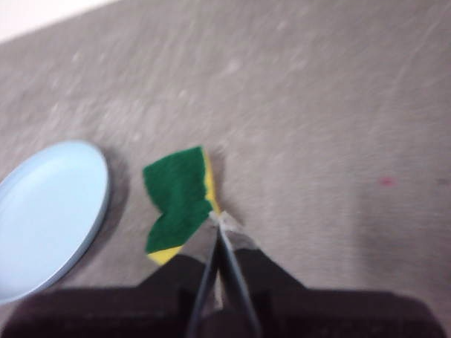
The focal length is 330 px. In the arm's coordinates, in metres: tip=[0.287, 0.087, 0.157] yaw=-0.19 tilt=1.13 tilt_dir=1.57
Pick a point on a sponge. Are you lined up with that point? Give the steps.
Sponge: at (177, 180)
Where the gripper would land if it went straight down: (293, 327)
Error right in the picture ≈ -0.084 m
Error up in the picture ≈ 0.124 m
Picture right, in the arm's axes = (cos(yaw), sin(yaw)) = (cos(-0.19), sin(-0.19)) = (0.982, -0.189)
Picture up, in the arm's axes = (-sin(yaw), cos(yaw)) = (0.189, 0.982)
Move = error right * picture right + error up * picture up = -0.084 * (0.982, -0.189) + 0.124 * (0.189, 0.982) = (-0.059, 0.138) m
Goal = tip + move = (0.287, 0.087) + (-0.059, 0.138) = (0.228, 0.225) m
Distance to move = sqrt((-0.059)^2 + 0.138^2) = 0.150 m
Lined up (within 0.02 m)? 0.150 >= 0.02, so no
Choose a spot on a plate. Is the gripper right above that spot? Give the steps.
Plate: at (40, 219)
Where the gripper would land if it went straight down: (293, 327)
Error right in the picture ≈ -0.286 m
Error up in the picture ≈ 0.145 m
Picture right, in the arm's axes = (cos(yaw), sin(yaw)) = (cos(-0.19), sin(-0.19)) = (0.982, -0.189)
Picture up, in the arm's axes = (-sin(yaw), cos(yaw)) = (0.189, 0.982)
Move = error right * picture right + error up * picture up = -0.286 * (0.982, -0.189) + 0.145 * (0.189, 0.982) = (-0.253, 0.196) m
Goal = tip + move = (0.287, 0.087) + (-0.253, 0.196) = (0.034, 0.283) m
Distance to move = sqrt((-0.253)^2 + 0.196^2) = 0.320 m
Lined up (within 0.02 m)? 0.320 >= 0.02, so no
